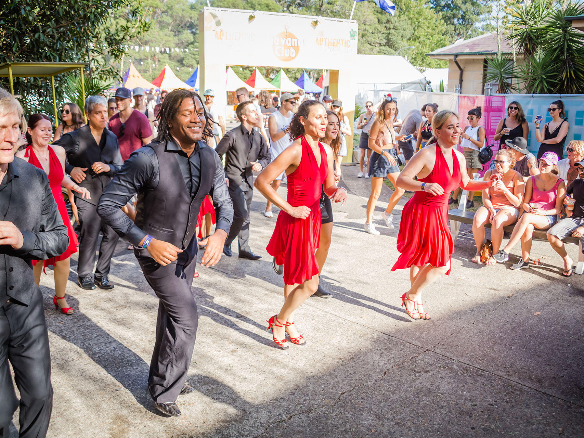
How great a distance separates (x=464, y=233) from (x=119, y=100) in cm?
553

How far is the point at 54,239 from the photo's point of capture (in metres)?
2.36

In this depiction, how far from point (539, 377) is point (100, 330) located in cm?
361

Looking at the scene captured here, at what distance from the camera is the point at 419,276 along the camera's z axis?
4681 millimetres

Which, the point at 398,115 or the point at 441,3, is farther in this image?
the point at 441,3

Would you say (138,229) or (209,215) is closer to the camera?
(138,229)

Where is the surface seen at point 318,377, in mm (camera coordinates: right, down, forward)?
(195, 1175, 3701)

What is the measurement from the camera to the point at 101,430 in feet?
9.95

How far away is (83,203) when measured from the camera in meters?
5.20

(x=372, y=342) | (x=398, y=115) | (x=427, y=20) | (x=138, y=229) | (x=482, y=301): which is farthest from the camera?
(x=427, y=20)

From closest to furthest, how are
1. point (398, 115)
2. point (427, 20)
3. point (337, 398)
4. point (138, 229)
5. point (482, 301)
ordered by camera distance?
point (138, 229) < point (337, 398) < point (482, 301) < point (398, 115) < point (427, 20)

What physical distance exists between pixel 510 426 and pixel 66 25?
352 inches

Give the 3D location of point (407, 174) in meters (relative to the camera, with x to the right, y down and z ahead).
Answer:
(1.02, -0.40, 4.44)

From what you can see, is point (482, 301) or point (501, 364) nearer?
point (501, 364)

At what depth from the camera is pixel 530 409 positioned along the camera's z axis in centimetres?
336

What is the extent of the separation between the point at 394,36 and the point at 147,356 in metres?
58.8

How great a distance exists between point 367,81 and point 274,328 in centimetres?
2469

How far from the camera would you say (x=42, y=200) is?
7.84 ft

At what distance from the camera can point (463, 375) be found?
12.4ft

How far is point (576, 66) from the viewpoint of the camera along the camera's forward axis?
12063 mm

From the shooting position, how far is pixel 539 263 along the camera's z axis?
21.3 ft

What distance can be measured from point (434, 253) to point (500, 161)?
2408mm

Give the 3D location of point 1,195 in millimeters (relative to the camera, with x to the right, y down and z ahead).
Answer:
(-1296, -104, 2201)
